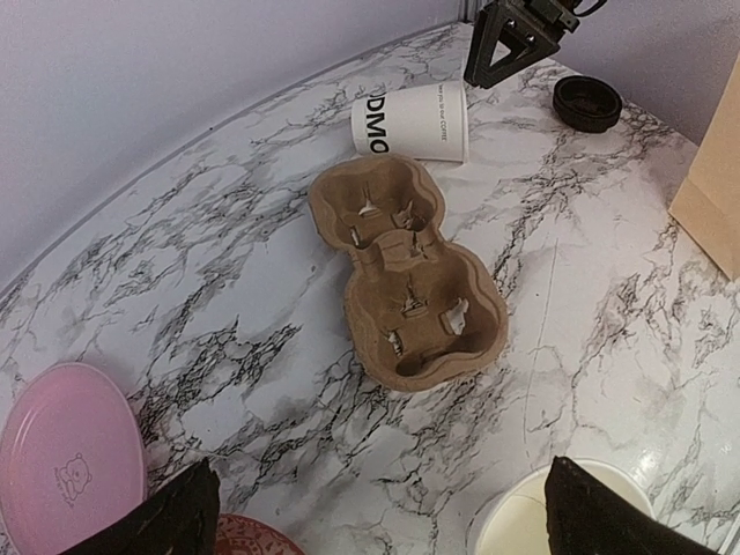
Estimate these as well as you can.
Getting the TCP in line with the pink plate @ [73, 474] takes 26.7 cm to the left and 16.4 cm down.
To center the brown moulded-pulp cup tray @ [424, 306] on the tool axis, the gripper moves 3.5 cm to the right and 5.4 cm down.
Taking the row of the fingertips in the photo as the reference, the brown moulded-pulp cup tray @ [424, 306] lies above it.
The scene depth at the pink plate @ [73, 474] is 24.2 cm.
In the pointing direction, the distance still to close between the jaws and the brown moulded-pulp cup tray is 20.6 cm.
